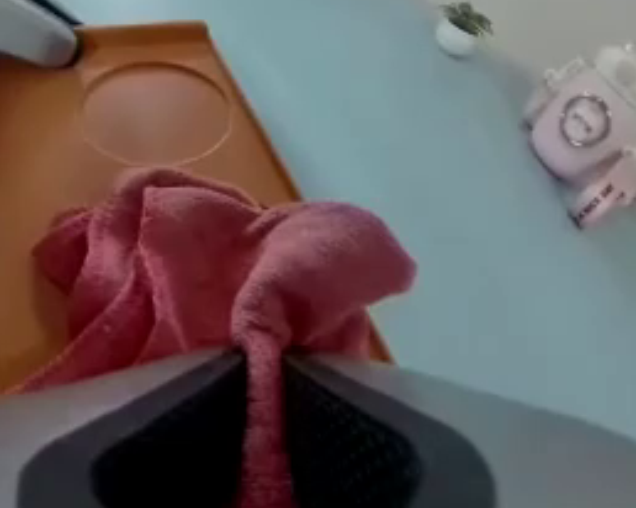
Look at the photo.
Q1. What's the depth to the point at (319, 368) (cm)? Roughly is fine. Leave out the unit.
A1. 10

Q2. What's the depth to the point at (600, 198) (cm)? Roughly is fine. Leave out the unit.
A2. 34

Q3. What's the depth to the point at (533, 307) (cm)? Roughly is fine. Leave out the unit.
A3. 30

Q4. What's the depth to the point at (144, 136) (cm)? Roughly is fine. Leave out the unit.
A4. 16

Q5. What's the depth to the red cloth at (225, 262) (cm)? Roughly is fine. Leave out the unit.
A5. 12

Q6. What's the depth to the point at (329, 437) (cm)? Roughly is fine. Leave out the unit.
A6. 9

